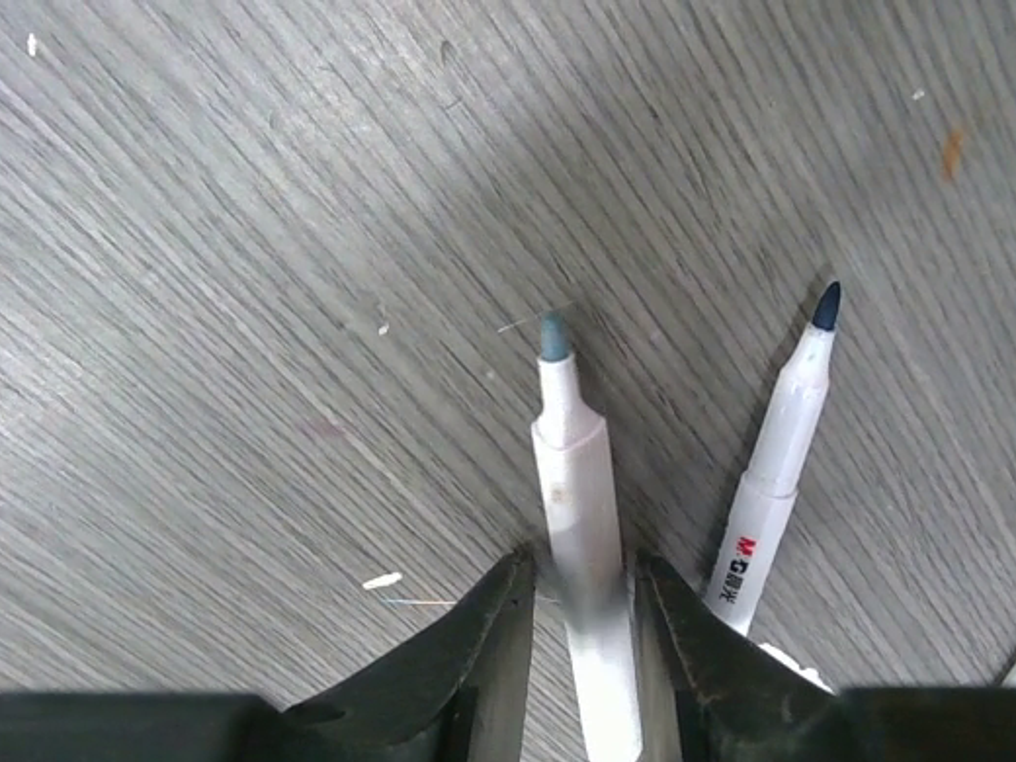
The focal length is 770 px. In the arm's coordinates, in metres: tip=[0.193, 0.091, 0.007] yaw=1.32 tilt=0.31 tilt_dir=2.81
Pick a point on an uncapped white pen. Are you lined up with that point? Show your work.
Uncapped white pen: pixel (571, 462)
Where the gripper would land: (582, 569)
Offset right in the image ≈ -0.001 m
Offset up in the image ≈ 0.030 m
Image right, in the arm's axes = (cos(yaw), sin(yaw)) = (cos(1.32), sin(1.32)) = (0.248, 0.969)
Image up, in the arm's axes = (-sin(yaw), cos(yaw)) = (-0.969, 0.248)
Move = offset right × image right + offset up × image up = -0.001 × (0.248, 0.969) + 0.030 × (-0.969, 0.248) = (-0.029, 0.006) m
New position = tip + move = (0.193, 0.091) + (-0.029, 0.006) = (0.164, 0.097) m
Distance to move = √((-0.029)² + 0.006²) = 0.030 m
Lined up (within 0.02 m)? 0.030 ≥ 0.02, so no
